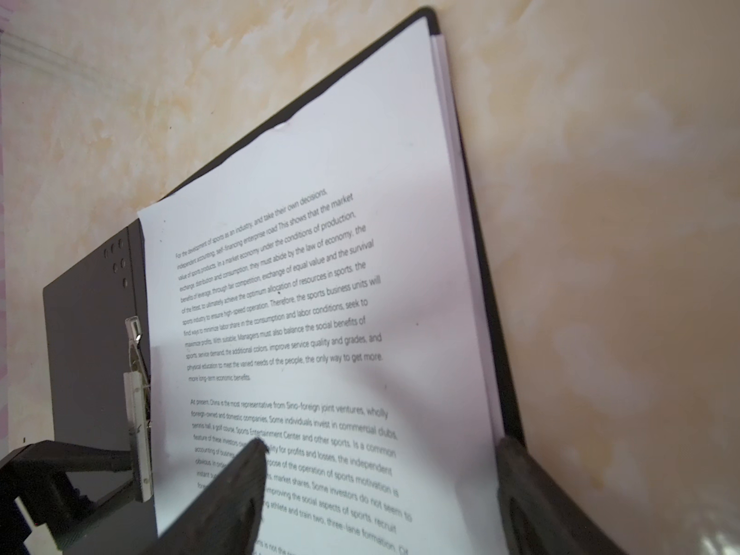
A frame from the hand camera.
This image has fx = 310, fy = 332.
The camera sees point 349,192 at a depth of 126 mm.
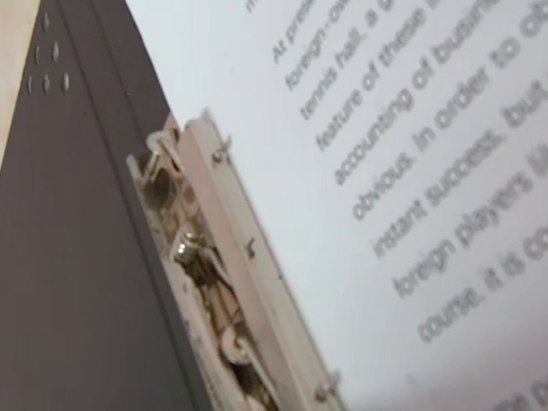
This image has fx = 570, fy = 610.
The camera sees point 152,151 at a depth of 135 mm.
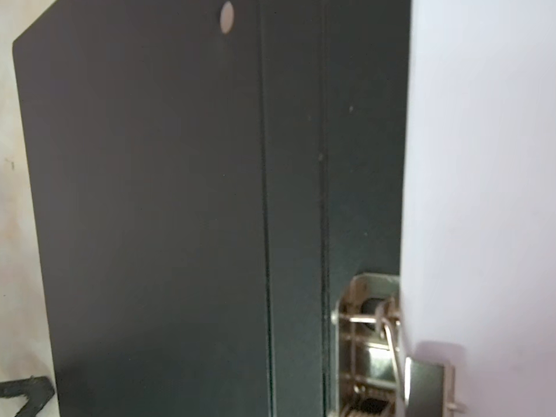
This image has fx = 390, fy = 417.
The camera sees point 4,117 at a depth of 331 mm.
